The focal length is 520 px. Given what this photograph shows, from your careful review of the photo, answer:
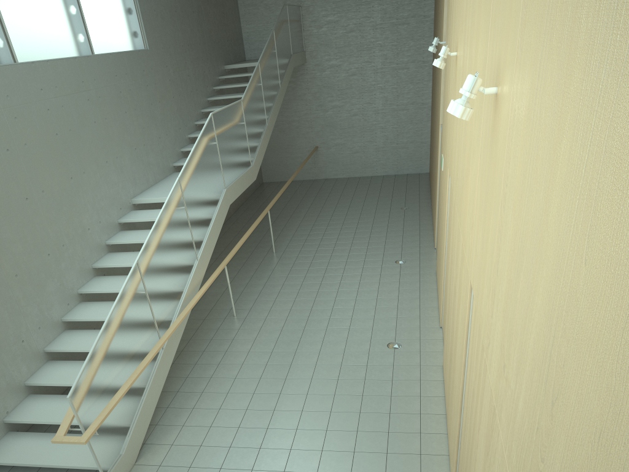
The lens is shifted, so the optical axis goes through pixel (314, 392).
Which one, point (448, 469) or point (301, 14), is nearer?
point (448, 469)

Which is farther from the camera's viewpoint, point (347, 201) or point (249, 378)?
point (347, 201)

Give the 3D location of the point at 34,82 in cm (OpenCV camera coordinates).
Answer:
(-323, -358, 602)

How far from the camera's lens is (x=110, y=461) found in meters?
4.94

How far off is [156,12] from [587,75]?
10092 millimetres

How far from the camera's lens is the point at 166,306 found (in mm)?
5997

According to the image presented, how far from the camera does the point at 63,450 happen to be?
535 cm

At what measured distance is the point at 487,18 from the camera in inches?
109

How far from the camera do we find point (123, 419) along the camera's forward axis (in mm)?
5143

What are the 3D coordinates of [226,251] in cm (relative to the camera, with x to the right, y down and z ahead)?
(-176, -281, 1045)

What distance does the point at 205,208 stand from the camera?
7.07 metres

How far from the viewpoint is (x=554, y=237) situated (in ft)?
4.45

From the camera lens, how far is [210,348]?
721 centimetres

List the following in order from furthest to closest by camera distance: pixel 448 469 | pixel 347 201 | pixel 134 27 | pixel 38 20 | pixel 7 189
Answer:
1. pixel 347 201
2. pixel 134 27
3. pixel 38 20
4. pixel 7 189
5. pixel 448 469

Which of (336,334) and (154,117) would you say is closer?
(336,334)

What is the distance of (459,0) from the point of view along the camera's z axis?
466 cm

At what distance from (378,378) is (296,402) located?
1.04m

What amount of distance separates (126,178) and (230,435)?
4848mm

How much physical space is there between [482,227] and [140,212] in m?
6.51

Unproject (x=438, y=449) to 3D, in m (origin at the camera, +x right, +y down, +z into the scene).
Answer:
(1.21, 0.56, 5.09)

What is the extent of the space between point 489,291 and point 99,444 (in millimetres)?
3722

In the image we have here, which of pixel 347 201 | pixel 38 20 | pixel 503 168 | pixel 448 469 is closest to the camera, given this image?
pixel 503 168

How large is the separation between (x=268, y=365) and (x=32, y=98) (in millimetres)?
4075
